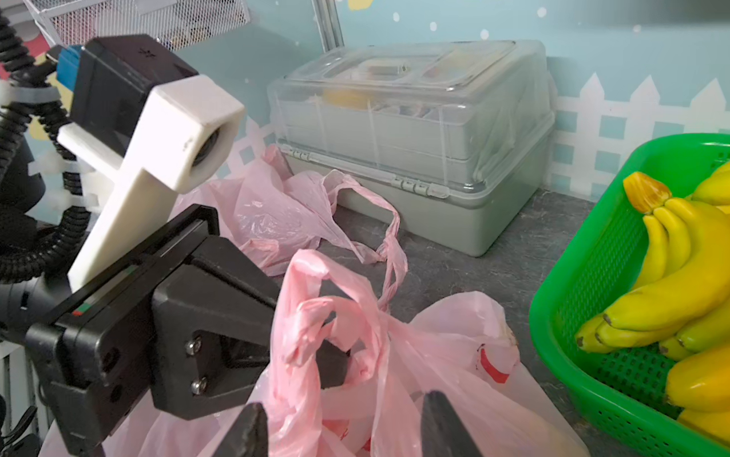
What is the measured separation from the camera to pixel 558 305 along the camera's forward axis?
35.6 cm

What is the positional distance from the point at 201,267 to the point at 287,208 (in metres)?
0.46

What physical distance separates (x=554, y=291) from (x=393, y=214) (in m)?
0.27

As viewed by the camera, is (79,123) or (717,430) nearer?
(79,123)

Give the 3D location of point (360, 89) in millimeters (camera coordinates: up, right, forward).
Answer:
(181, -9, 528)

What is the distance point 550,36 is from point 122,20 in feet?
1.86

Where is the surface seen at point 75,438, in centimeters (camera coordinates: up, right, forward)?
(-7.6, -11.3, 14.5)

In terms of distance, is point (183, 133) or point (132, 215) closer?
point (183, 133)

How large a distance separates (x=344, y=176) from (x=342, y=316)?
0.48 meters

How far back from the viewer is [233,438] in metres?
0.08

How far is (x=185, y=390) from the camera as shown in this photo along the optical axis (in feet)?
0.55

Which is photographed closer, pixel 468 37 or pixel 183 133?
pixel 183 133

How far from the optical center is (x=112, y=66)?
0.377 ft

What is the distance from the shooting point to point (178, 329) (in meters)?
0.15

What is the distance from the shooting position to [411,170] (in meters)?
0.51

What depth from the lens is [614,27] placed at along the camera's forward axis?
493 mm

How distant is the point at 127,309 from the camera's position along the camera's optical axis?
0.14 metres
